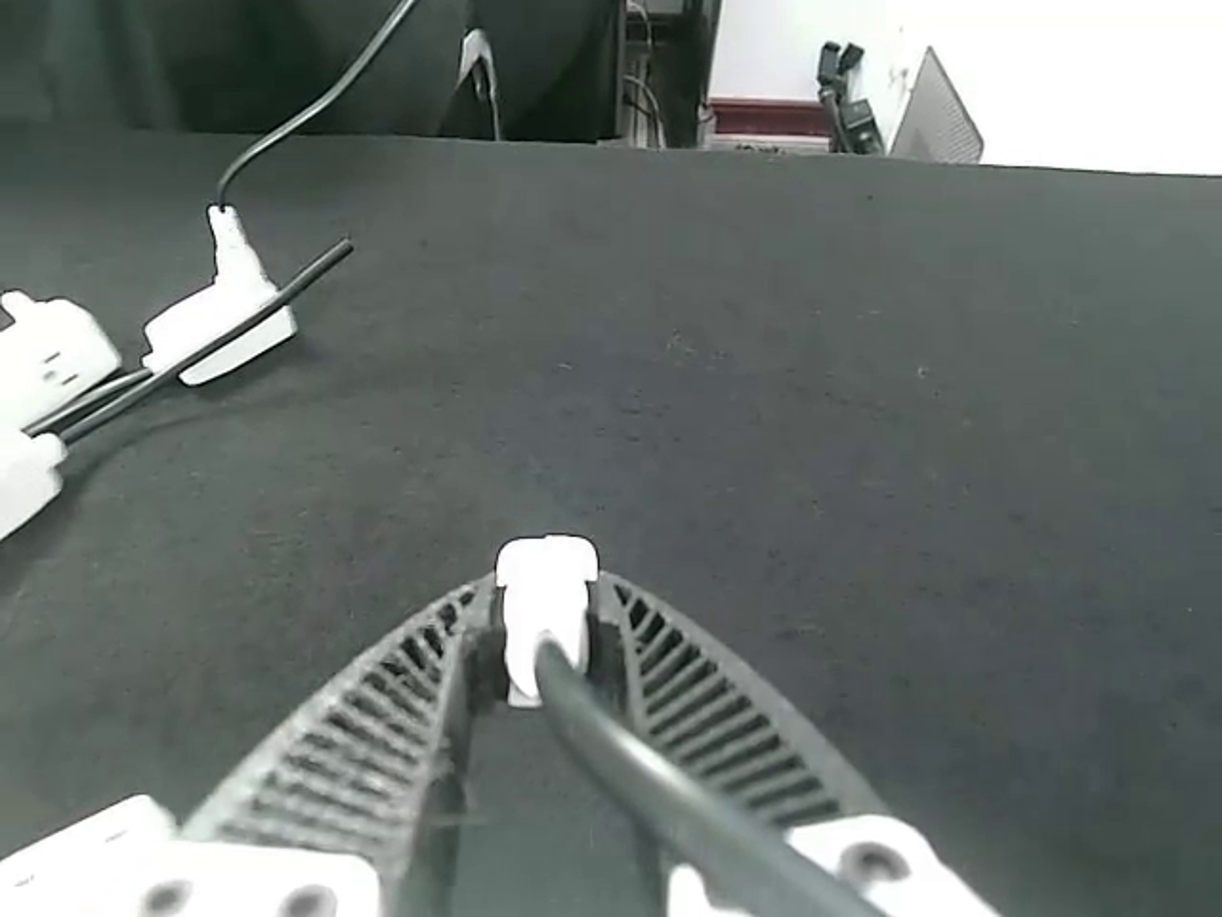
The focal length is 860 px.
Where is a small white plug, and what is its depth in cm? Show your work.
Location: (548, 608)
Edges: (504, 625), (587, 615)
Apparent size = √((587 - 504)² + (625 - 615)²) = 84 px
True size ≈ 1.2 cm
Distance = focal length · true size / apparent size = 860 · 1.2 / 84 = 12.3 cm
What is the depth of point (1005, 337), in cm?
34.7
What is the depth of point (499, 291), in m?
0.367
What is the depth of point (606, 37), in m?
1.082
